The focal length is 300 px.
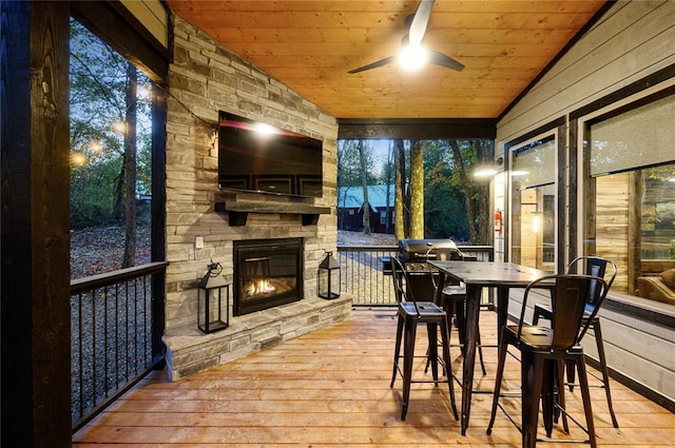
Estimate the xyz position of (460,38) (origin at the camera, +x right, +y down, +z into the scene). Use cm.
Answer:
(119, -180, 294)

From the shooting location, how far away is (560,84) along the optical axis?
329 centimetres

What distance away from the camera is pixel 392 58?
2.52 metres

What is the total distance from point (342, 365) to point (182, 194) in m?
2.12

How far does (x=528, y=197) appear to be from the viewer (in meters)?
4.20

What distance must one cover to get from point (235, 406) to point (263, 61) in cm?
322

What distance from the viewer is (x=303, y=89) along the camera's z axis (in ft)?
12.2

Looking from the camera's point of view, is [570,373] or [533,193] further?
[533,193]

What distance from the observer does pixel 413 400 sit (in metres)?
2.28

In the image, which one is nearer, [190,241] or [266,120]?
[190,241]

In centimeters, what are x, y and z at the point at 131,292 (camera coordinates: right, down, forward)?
(-451, 150, 662)

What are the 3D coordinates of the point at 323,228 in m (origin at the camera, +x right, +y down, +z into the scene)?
(-0.19, 0.06, 4.12)

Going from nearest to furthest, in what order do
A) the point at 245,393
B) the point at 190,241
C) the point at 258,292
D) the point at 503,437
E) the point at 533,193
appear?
the point at 503,437, the point at 245,393, the point at 190,241, the point at 258,292, the point at 533,193

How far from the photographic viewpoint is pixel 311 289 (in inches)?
155

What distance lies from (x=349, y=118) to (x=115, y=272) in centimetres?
348

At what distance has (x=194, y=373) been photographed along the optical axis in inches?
102

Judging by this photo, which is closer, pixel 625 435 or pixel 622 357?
pixel 625 435

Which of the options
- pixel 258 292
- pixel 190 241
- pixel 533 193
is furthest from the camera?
pixel 533 193

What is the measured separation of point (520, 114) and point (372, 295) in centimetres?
427

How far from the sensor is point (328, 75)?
3.47 meters

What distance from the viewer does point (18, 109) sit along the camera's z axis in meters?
1.36

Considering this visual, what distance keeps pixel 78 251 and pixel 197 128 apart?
5130mm

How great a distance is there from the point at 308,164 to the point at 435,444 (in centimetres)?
302
